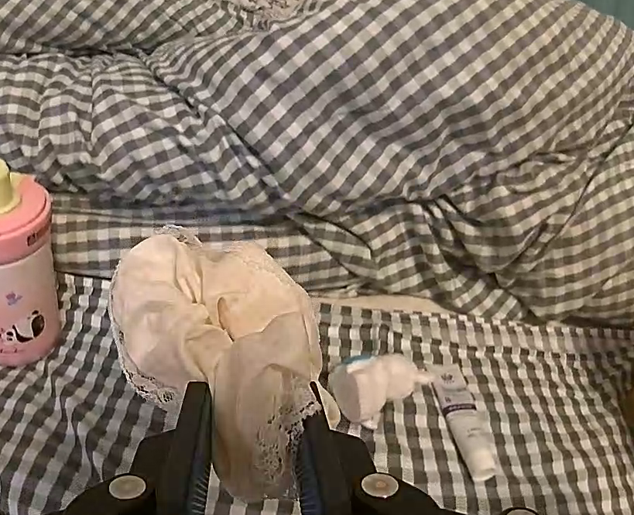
closest to cam between the point at x=341, y=219 and the point at x=180, y=381? That would be the point at x=180, y=381.
Order the point at x=378, y=193 and the point at x=460, y=464 by distance to the camera: which is closest? The point at x=460, y=464 sits closer.
Would you say the point at x=8, y=36 or the point at x=25, y=449 is farther from the camera? The point at x=8, y=36 is farther.
How far back from the lens is the point at x=548, y=223, in cm? Estimated at 40.2 centimeters.
Give me the direct distance from the point at x=341, y=219 to the point at x=460, y=464. Give it in cm. It comes to 22.8 centimeters.
I want to know how far the point at x=378, y=193 is from the point at x=180, y=381. Give it in cm. roughly 29.9 centimeters
